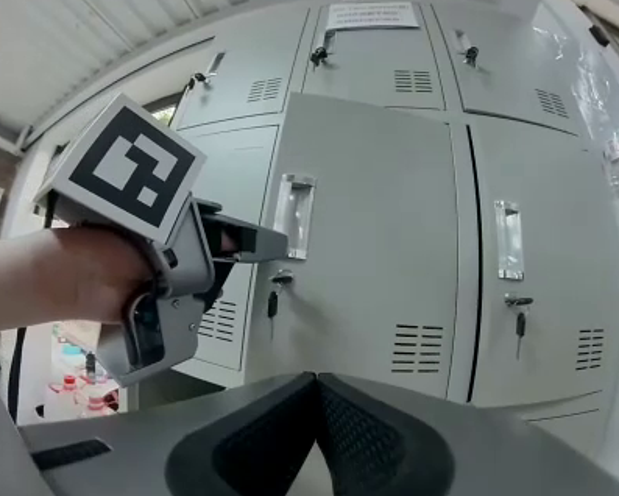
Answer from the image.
Question: Does the door at (373, 242) sit beyond the 0.61 metres mark from the camera?
Answer: no

Question: camera-to-spot at (318, 70) minus camera-to-spot at (470, 318)? Use meters.
Answer: The spot at (318, 70) is 0.156 metres farther back.

Question: Tell me if the spot at (379, 177) is farther away than the spot at (427, 334).
Answer: yes

Question: The spot at (108, 223) nearer to the lens than the spot at (459, 181)?
Answer: yes

Question: If you measured straight from the spot at (108, 223) to the door at (373, 242) with a ruler, what would you get? Use meters.
Answer: 0.275 metres

Question: What's the camera depth reading for the spot at (353, 303)? Use meters.
Answer: It's about 0.290 metres away.

Question: Checking: how far is the spot at (470, 318) from the spot at (459, 181)? Use meters.
Answer: My estimate is 0.190 metres.

